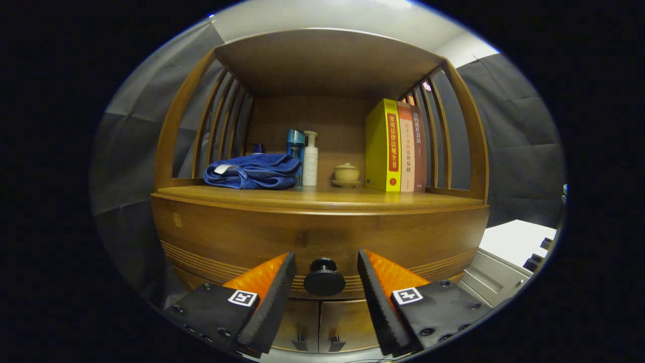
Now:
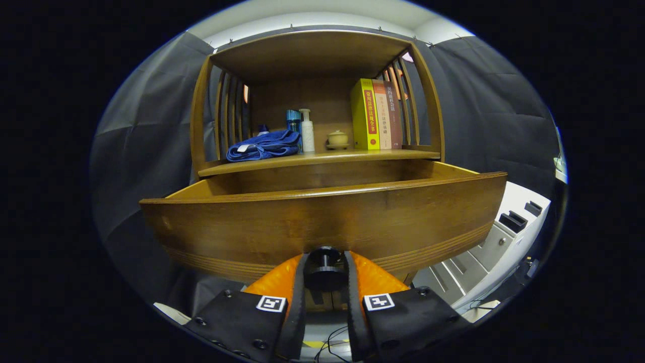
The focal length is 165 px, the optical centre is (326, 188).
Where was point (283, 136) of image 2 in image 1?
[278, 162]
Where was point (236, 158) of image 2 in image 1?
[213, 181]
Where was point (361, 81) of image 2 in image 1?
[383, 102]
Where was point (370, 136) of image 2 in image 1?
[389, 174]
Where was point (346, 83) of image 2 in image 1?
[363, 106]
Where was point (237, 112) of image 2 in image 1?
[230, 123]
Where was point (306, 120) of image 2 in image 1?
[311, 145]
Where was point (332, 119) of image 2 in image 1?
[342, 148]
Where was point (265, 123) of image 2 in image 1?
[261, 143]
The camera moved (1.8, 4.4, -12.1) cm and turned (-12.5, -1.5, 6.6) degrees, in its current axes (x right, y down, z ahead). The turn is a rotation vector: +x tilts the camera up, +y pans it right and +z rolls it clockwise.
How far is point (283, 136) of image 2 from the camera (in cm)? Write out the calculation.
Same point in image 1: (278, 162)
Lens distortion: too large to triangulate
Estimated depth ≈ 43.3 cm
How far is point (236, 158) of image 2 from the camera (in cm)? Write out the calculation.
Same point in image 1: (213, 181)
Lens distortion: too large to triangulate
Estimated depth ≈ 39.6 cm
